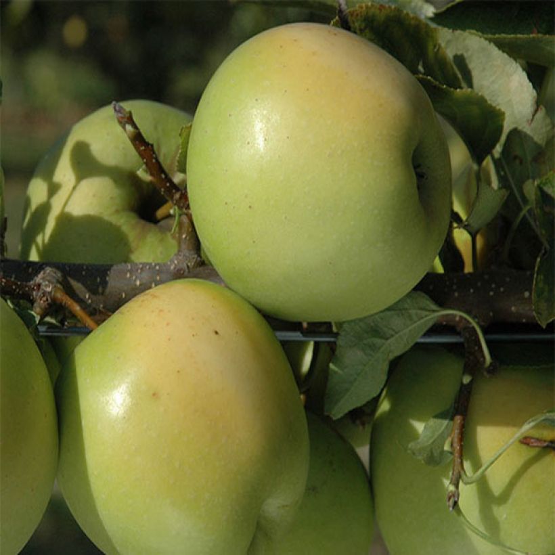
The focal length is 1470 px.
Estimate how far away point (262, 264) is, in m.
0.385
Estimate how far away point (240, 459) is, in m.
0.374
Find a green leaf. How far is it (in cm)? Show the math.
Location: (373, 350)
Edge pixels: (325, 406), (424, 295)
Span in the image = √((424 − 325)² + (406 − 295)²) = 149 px
Actual span ≈ 4.2 cm
Depth = focal length × actual span ÷ span in the image = 1470 × 4.2 ÷ 149 = 41.4 cm
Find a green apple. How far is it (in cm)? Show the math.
Location: (317, 175)
Edge pixels: (284, 25), (349, 317)
Span in the image = √((349 − 284)² + (317 − 25)²) = 299 px
Actual span ≈ 7.8 cm
Depth = focal length × actual span ÷ span in the image = 1470 × 7.8 ÷ 299 = 38.3 cm
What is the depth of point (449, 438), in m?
0.417
